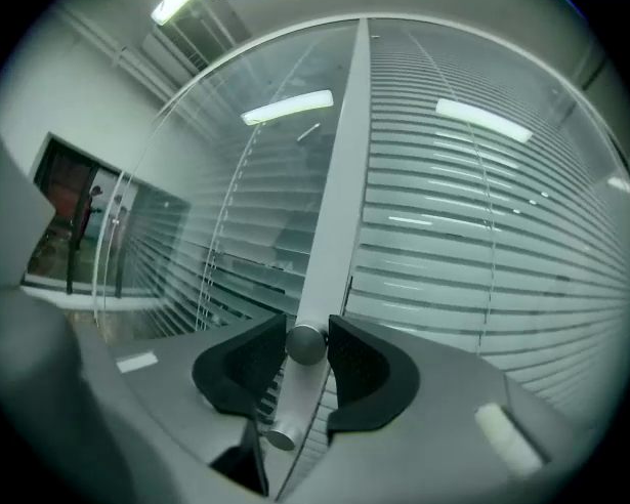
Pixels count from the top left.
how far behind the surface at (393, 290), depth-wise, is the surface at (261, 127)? approx. 8.9 centimetres
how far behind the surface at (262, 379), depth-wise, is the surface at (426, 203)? approx. 4.5 centimetres
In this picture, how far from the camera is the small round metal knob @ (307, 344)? approx. 10.2 centimetres
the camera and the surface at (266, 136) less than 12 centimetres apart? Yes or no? no
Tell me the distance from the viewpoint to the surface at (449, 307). approx. 10.1 centimetres
